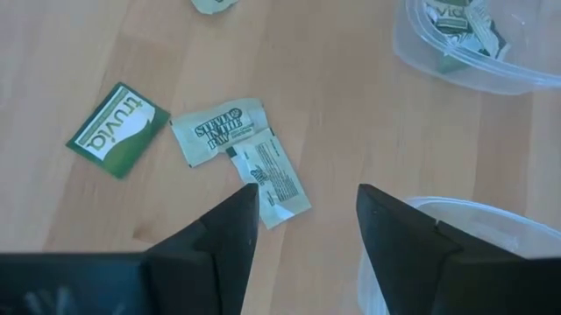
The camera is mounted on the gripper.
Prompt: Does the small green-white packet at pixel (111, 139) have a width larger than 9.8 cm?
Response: nope

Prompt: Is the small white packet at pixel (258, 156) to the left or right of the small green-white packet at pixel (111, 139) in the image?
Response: right

